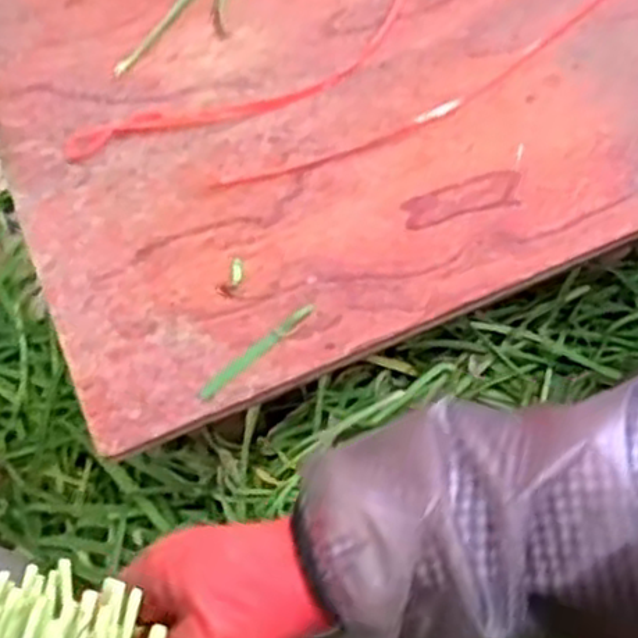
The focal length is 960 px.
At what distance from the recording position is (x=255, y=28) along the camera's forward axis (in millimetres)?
709

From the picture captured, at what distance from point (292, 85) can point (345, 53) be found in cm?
4.6

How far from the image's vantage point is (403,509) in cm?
37.9

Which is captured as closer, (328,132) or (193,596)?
(193,596)

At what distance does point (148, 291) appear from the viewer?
0.640m

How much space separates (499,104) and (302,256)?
18.0cm

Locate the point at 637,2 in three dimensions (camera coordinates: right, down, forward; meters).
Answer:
(0.232, -0.230, 0.690)

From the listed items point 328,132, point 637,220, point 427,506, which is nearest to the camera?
point 427,506

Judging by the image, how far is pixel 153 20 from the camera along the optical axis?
2.435 feet

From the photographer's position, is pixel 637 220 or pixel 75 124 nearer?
pixel 637 220

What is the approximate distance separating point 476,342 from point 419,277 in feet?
0.383

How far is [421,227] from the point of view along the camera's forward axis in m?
0.635

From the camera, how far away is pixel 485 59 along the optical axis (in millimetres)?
690

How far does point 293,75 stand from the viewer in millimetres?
703

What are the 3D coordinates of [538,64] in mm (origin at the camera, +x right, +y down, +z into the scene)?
(157, -180, 679)

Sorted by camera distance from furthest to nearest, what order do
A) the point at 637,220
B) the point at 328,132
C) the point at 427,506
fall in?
the point at 328,132
the point at 637,220
the point at 427,506

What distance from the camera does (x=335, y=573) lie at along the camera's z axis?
0.387m

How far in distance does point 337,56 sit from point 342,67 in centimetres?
1.1

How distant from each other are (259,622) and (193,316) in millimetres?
270

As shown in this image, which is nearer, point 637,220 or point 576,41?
point 637,220

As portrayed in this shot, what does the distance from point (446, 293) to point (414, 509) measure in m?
0.252

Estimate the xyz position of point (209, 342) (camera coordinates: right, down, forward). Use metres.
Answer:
(-0.067, 0.015, 0.616)

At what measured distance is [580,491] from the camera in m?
0.367
